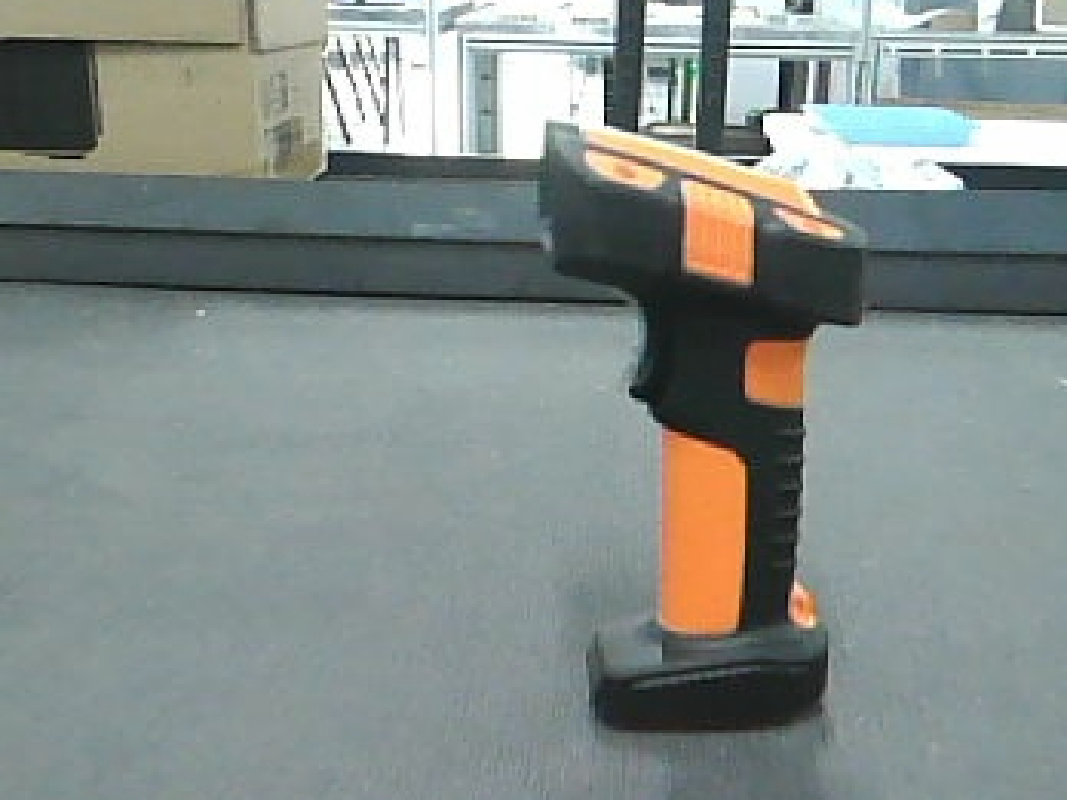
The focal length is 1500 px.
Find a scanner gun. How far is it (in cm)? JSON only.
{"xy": [712, 424], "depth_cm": 45.4}
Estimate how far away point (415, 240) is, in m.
1.045
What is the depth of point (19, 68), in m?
1.053
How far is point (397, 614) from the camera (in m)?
0.570
